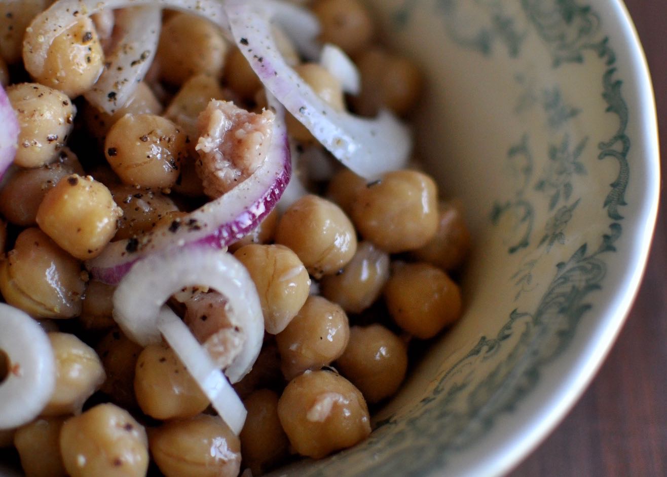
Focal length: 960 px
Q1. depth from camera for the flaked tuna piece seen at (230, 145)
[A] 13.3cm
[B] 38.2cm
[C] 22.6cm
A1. [A]

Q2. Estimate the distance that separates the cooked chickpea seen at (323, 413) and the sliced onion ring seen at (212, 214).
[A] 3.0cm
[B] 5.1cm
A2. [A]

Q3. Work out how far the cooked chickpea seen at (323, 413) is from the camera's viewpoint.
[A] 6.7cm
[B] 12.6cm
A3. [B]

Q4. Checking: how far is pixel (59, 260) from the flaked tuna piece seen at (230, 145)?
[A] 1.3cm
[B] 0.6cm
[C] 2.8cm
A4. [C]

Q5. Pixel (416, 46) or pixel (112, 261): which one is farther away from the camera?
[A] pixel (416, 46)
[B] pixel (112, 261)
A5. [A]

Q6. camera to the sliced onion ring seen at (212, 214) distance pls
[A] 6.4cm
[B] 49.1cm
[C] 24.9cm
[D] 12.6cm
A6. [D]

